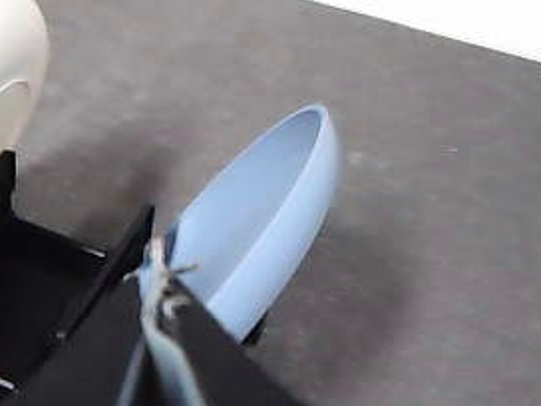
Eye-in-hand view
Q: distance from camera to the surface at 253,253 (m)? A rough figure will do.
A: 0.34
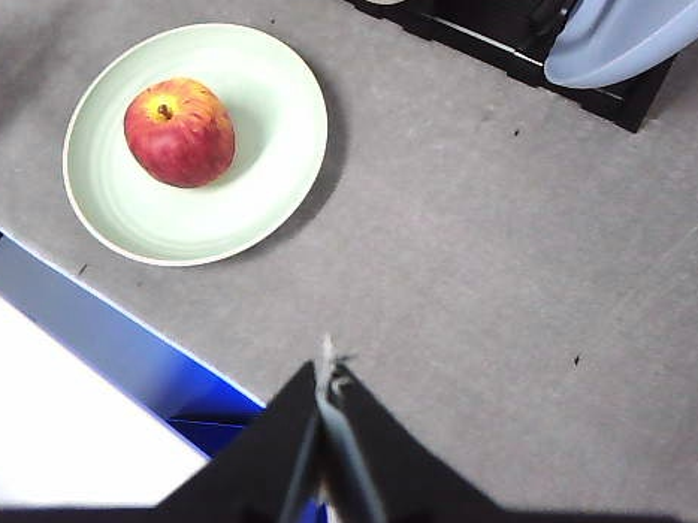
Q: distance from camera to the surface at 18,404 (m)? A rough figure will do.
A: 0.46
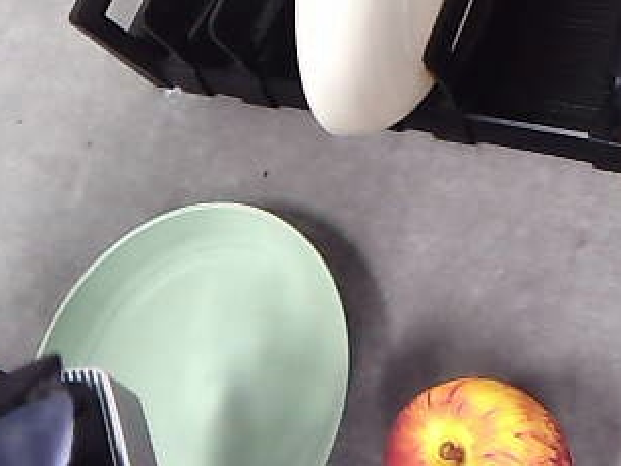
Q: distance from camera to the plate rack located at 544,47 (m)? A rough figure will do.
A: 0.46
